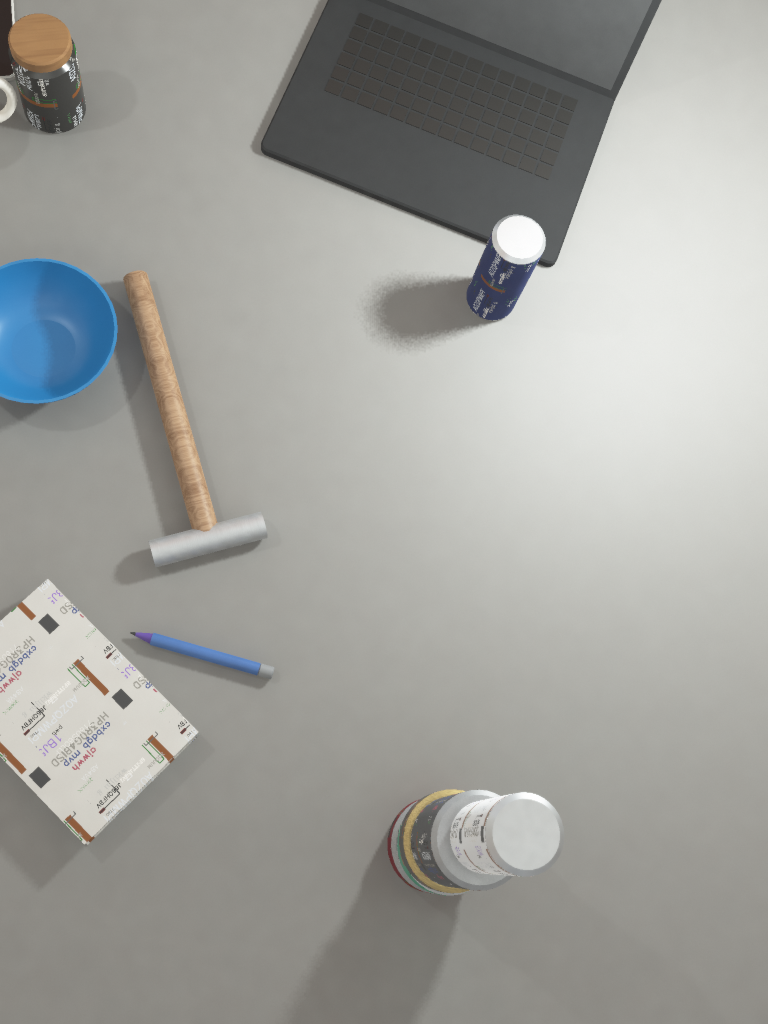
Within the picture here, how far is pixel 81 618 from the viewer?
109.2cm

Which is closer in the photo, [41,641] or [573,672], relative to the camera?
[41,641]

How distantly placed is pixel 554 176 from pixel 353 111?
231 mm

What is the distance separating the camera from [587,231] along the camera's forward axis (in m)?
1.31

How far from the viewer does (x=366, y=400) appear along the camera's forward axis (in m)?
1.22

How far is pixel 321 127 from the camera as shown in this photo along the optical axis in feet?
4.22

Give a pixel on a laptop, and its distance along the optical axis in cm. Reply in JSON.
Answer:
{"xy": [460, 105], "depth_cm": 131.5}

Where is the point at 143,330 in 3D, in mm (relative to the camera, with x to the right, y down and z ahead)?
(-239, -180, 1182)

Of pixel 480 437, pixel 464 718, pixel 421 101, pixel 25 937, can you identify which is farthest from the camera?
pixel 421 101

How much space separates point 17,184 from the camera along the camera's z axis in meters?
1.23

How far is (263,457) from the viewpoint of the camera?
1186 mm

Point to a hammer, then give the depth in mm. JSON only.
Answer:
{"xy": [182, 445], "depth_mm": 1152}

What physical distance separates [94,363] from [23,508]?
15.8 centimetres

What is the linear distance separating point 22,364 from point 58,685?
0.33 metres

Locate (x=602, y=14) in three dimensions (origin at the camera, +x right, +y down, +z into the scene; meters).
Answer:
(0.234, -0.533, 1.275)

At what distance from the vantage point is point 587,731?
1152 millimetres

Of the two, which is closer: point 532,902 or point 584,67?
point 532,902

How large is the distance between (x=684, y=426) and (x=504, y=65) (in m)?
0.46

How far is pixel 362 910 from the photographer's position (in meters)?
1.08
